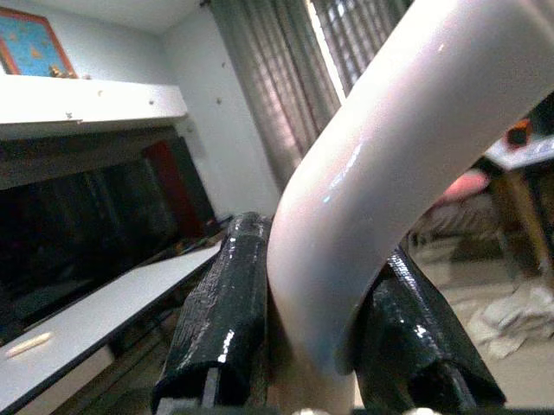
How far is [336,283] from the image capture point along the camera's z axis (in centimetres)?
6.2

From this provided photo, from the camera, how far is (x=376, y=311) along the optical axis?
6.1cm

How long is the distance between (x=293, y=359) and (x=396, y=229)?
1.22 inches

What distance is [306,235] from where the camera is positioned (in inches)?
2.46

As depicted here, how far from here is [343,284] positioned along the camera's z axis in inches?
2.43

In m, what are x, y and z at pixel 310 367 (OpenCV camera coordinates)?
(0.006, 0.031, 0.067)

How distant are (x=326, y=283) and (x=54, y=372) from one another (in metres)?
1.040

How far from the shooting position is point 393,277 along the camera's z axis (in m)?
0.063

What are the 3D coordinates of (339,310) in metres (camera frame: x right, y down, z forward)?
(0.011, 0.019, 0.063)

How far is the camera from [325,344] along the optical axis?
0.214 ft

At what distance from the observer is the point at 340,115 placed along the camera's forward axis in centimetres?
6.6

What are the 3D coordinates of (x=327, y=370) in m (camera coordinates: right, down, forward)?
(0.010, 0.032, 0.067)

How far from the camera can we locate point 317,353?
0.216ft

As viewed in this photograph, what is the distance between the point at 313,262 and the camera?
0.062 meters
